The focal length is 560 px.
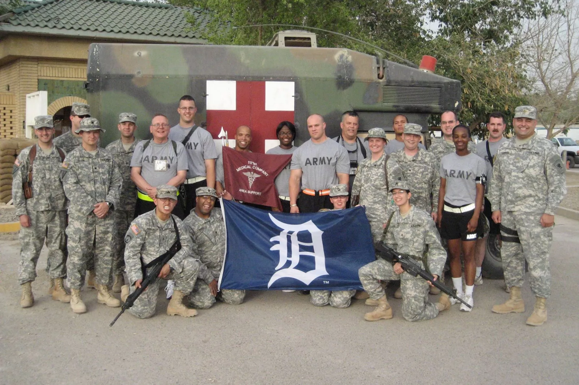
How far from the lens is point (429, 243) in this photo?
4.77 metres

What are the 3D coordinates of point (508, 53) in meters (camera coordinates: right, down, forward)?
(5.27, -3.34, 13.51)

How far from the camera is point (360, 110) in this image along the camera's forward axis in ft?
20.2

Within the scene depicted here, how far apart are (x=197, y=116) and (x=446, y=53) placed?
9132 mm

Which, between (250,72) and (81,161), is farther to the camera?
(250,72)

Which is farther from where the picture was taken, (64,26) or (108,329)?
(64,26)

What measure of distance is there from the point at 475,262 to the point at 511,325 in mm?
1273

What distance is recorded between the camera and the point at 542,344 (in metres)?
4.24

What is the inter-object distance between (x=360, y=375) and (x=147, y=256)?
2144mm

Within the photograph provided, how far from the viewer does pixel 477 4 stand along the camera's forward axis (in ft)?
48.1

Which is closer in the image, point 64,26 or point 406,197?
point 406,197

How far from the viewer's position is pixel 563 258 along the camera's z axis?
7371 mm

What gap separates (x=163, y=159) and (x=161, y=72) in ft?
4.04

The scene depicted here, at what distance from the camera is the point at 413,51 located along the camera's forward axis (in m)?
14.0

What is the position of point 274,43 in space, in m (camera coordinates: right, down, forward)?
(-0.18, -1.83, 6.89)

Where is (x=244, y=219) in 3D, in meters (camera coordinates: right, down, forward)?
(-0.43, 0.26, 5.35)

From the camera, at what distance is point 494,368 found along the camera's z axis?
3.79m

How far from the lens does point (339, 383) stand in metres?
3.57

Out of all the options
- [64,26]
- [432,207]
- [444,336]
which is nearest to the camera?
[444,336]

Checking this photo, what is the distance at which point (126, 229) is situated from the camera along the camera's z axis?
576cm

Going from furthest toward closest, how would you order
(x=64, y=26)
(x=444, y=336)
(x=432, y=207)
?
(x=64, y=26)
(x=432, y=207)
(x=444, y=336)

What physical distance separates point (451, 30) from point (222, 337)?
1276cm

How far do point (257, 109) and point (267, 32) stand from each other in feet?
16.9
